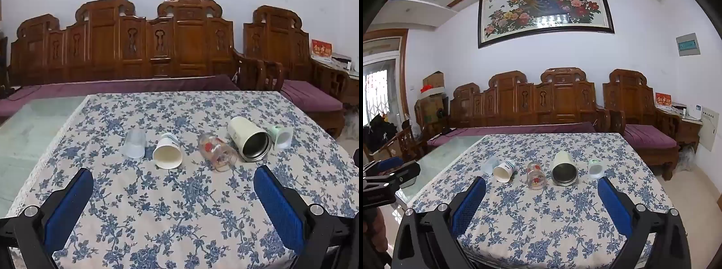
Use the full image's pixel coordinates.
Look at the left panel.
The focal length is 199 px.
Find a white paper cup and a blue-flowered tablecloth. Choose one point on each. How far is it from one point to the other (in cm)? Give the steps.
White paper cup: pixel (168, 153), depth ≈ 46.5 cm
Blue-flowered tablecloth: pixel (174, 203), depth ≈ 38.0 cm
Gap across the image ≈ 9.0 cm
Depth gap = 46.5 − 38.0 = 8.5 cm
Total distance = √(gap across the image² + depth gap²) = √(9.0² + 8.5²) = 12.4 cm
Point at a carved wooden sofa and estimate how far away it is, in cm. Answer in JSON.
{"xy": [141, 48], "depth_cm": 149.4}
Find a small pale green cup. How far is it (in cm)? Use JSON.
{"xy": [282, 135], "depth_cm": 51.8}
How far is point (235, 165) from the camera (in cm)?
48.1
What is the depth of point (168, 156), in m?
0.466
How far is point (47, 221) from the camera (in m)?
0.058
